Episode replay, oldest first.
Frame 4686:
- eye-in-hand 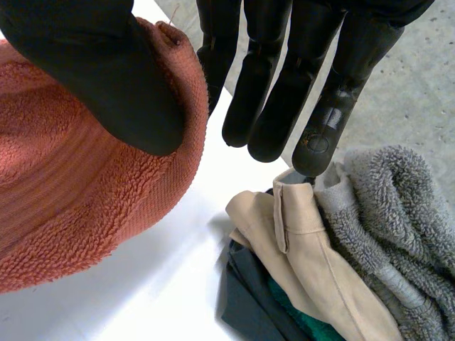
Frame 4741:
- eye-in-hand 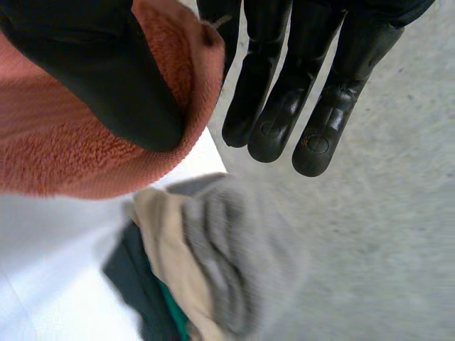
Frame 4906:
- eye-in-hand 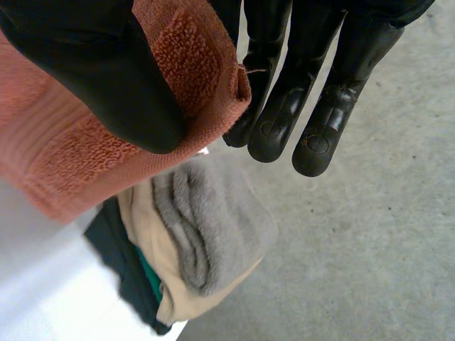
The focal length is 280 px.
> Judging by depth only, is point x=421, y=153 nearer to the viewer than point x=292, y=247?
yes
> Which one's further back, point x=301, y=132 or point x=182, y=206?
point x=301, y=132
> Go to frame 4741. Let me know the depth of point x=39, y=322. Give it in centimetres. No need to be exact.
27 centimeters
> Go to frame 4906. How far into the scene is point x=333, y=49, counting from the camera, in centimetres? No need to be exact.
61 centimeters
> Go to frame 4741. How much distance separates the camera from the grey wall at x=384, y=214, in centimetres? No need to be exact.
64 centimeters
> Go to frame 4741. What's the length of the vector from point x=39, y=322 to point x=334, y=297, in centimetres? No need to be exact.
69 centimeters
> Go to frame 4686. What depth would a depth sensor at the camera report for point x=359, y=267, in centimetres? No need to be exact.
21 centimeters
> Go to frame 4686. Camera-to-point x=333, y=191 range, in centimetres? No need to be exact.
20 centimeters
